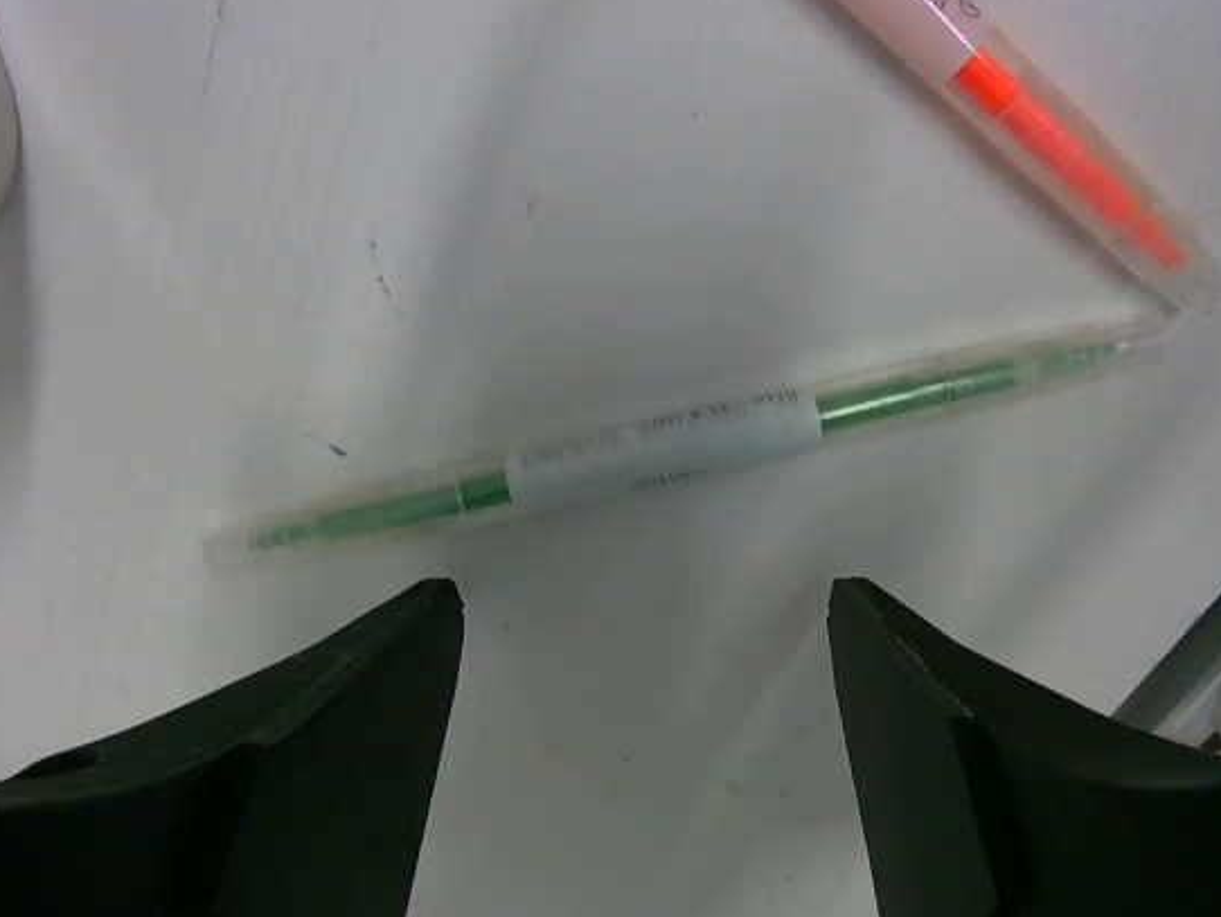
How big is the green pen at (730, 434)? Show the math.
Physical size ≈ 16.2 cm
Opposite edges: (212, 560), (1156, 331)
Size in pixels = √((1156 - 212)² + (560 - 331)²) = 971 px
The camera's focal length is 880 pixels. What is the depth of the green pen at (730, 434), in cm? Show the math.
Distance = focal length × physical size / size in pixels = 880 × 16.2 / 971 = 14.7 cm
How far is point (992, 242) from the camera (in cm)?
13.1
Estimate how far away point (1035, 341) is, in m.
0.139
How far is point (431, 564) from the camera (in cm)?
15.5
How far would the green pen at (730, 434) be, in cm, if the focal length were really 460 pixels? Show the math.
Distance = focal length × physical size / size in pixels = 460 × 16.2 / 971 = 7.7 cm
